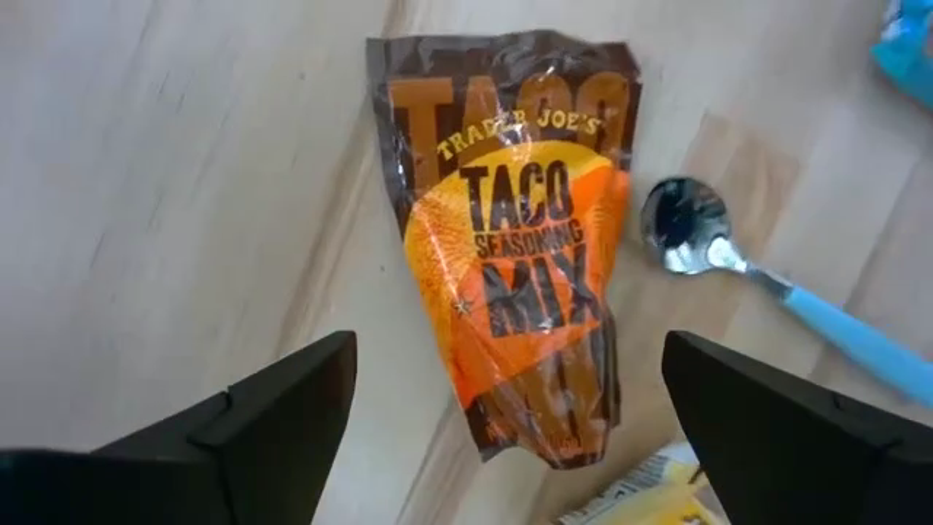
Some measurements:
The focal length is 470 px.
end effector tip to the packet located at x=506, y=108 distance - 7 centimeters
